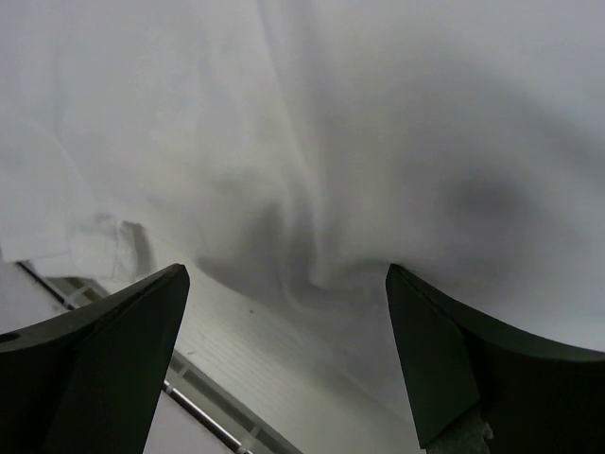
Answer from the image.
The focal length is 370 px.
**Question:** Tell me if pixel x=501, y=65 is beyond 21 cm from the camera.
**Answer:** no

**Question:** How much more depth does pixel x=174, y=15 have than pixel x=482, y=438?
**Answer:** 7.0 cm

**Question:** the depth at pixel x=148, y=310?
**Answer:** 11.1 cm

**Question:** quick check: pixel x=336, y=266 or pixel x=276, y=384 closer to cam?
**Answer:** pixel x=336, y=266

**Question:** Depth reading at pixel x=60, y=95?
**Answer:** 18.7 cm

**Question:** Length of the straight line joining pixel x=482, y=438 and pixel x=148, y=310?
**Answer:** 9.3 cm

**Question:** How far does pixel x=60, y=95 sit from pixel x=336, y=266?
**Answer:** 16.5 cm

